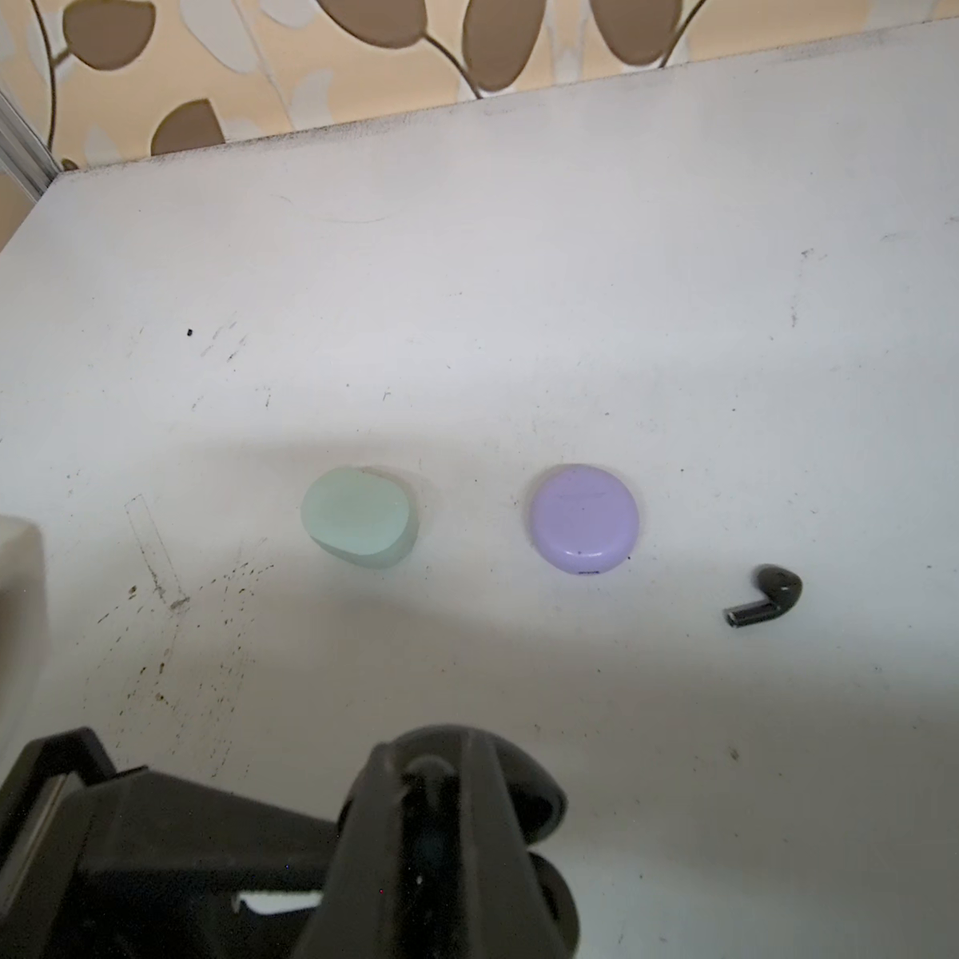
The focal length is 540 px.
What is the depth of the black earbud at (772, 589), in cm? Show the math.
Physical span ≈ 2.8 cm
Endpoints: (745, 625), (788, 570)
Apparent span = sqrt((788 - 745)^2 + (625 - 570)^2) = 70 px
Depth = focal length * physical span / apparent span = 540 * 2.8 / 70 = 21.6 cm
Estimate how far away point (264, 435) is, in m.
0.338
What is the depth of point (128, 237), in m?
0.497
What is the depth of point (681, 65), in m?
0.468
